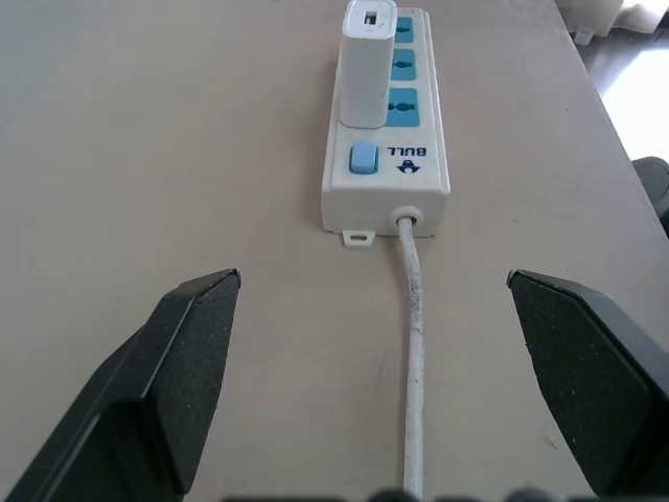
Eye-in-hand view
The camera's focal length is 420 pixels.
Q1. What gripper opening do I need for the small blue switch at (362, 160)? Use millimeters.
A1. 13 millimeters

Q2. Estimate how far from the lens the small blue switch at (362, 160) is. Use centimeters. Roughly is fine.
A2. 18 centimeters

